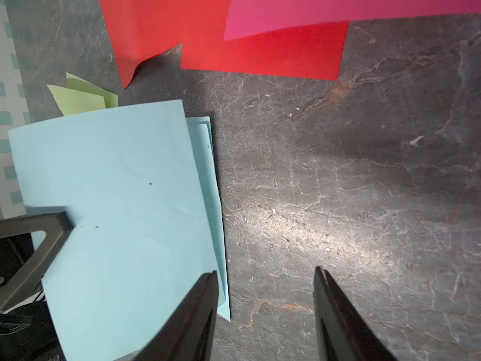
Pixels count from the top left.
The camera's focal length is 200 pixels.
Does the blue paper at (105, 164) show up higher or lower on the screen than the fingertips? The blue paper at (105, 164) is higher in the image.
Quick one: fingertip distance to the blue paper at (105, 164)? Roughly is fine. Looks like 17 centimeters.
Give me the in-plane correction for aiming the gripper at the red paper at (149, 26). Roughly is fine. 12 centimeters to the left and 12 centimeters up.
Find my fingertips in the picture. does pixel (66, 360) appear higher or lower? Pixel (66, 360) is lower in the picture.
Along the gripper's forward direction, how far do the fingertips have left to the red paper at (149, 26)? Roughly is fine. Estimated 19 centimeters.
